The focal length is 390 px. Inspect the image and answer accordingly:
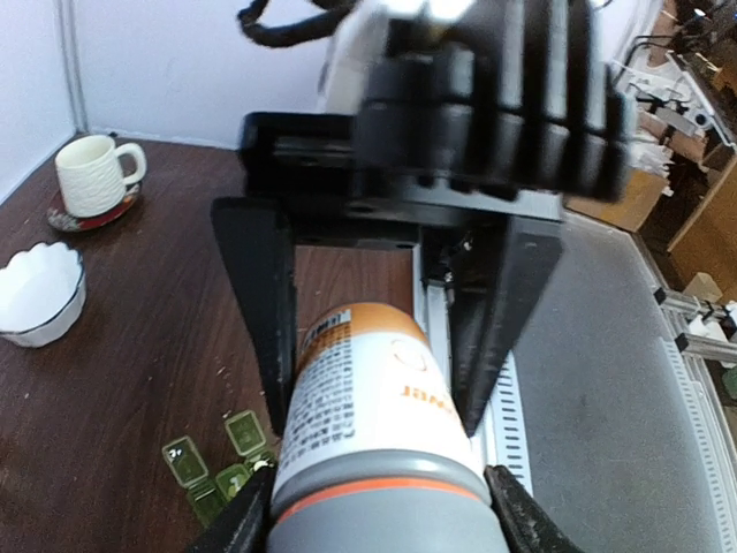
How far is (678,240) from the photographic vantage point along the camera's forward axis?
7.854 feet

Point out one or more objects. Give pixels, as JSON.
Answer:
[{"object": "white scalloped bowl", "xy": [37, 294]}]

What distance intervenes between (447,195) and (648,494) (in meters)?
0.490

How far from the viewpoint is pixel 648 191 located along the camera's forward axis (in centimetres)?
69.4

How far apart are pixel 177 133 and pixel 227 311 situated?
1.645ft

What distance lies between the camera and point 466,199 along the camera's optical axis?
0.387 ft

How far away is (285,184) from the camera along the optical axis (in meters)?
0.120

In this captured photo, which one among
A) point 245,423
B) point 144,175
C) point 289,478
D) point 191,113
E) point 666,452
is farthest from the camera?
point 191,113

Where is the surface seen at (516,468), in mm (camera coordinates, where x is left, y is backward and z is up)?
(-145, -361, -189)

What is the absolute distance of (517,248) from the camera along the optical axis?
123 millimetres

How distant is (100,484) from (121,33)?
0.748m

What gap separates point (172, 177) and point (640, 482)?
0.808 meters

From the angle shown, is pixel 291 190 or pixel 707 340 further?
pixel 707 340

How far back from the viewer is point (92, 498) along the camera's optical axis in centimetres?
24.6

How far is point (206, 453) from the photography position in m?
0.309

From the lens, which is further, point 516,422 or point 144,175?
point 144,175

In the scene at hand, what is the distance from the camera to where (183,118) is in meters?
0.660

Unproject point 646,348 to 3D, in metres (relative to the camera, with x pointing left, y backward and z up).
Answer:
(-0.442, -0.531, -0.099)
